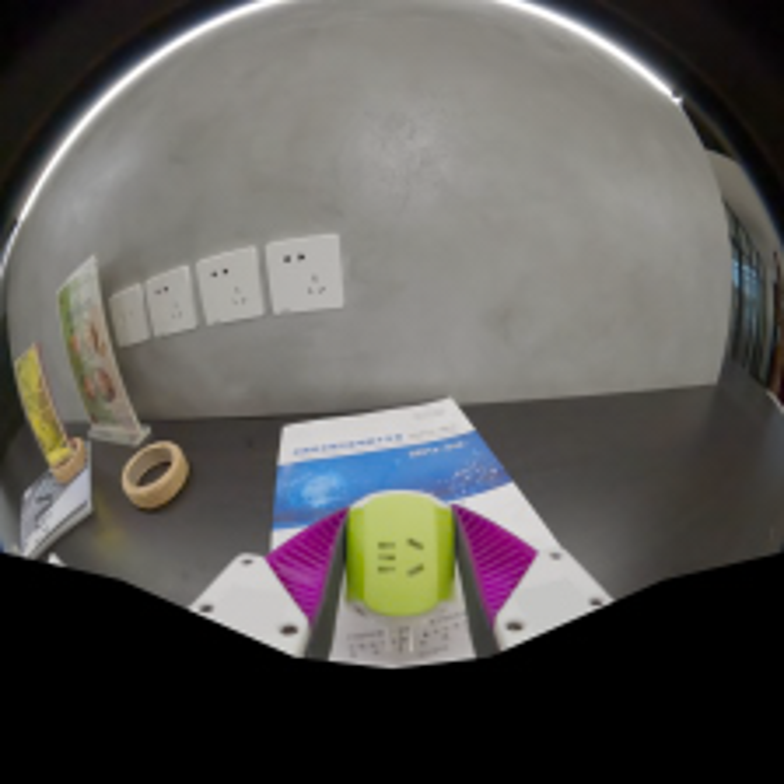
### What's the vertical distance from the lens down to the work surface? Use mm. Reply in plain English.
The camera is at 223 millimeters.

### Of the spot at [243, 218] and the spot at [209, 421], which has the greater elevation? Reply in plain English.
It's the spot at [243, 218].

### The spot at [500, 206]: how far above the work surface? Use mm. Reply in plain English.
Its height is 262 millimeters.

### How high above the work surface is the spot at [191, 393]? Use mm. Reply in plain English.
It's 46 millimeters up.

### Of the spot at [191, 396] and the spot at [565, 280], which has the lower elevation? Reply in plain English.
It's the spot at [191, 396].

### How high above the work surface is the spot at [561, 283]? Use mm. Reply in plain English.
Its height is 171 millimeters.

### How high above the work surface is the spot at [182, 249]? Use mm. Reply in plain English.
It's 255 millimeters up.

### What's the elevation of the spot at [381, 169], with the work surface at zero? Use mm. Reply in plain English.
It's 304 millimeters up.

